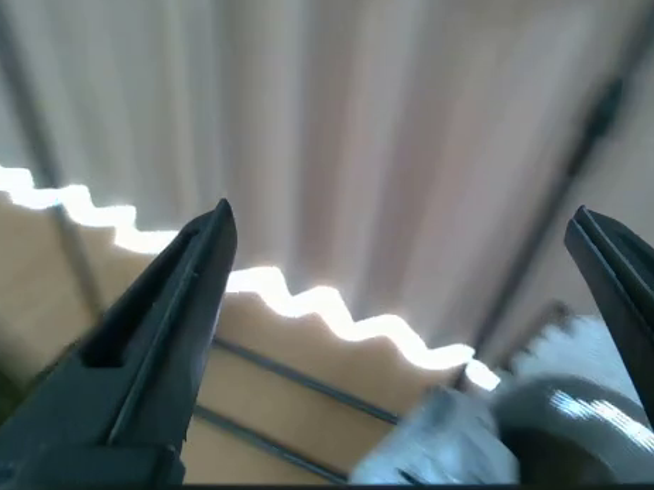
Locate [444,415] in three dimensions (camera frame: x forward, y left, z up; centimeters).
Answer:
(44.7, -11.7, -17.0)

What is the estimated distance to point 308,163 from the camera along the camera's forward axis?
0.906 metres

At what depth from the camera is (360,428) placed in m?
0.914

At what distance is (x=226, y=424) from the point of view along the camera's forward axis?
3.013 ft

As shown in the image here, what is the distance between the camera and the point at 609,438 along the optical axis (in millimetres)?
734

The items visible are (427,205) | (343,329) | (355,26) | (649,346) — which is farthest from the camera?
(343,329)

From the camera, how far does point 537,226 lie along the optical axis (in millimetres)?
814

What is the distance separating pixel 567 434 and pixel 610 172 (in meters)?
0.465

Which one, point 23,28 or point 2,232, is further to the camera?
point 2,232

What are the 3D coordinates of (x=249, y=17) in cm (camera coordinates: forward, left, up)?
(75.1, 12.2, 36.5)

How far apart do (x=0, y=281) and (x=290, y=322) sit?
0.651 metres

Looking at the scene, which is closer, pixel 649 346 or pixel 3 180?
pixel 649 346

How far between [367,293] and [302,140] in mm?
396

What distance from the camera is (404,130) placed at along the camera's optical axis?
2.606 feet

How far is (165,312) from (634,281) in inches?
6.54

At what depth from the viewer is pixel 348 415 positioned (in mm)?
930

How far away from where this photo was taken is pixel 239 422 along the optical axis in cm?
92.1

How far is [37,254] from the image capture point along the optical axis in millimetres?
1156

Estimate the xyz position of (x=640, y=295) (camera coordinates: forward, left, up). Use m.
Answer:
(0.153, -0.112, -0.018)

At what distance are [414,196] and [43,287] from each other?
0.855 m

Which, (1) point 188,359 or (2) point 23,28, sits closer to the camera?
(1) point 188,359

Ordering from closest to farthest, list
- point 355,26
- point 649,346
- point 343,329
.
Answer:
point 649,346
point 355,26
point 343,329

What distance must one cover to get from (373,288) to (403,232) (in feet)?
0.626
